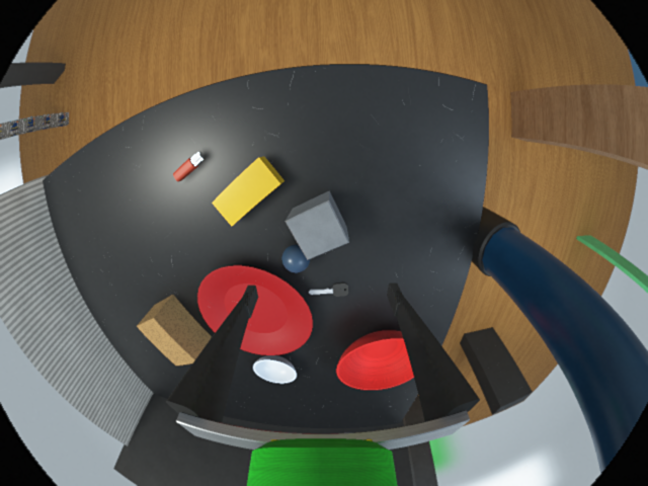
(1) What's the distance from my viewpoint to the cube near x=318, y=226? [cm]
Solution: approx. 22 cm
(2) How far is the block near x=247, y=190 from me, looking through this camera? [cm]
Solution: approx. 23 cm
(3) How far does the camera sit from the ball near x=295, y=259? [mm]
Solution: approx. 255 mm
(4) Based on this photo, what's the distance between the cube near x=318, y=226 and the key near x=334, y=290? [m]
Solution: approx. 0.12 m
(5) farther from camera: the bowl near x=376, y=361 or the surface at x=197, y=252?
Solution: the bowl near x=376, y=361
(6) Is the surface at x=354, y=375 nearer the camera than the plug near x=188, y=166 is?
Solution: no
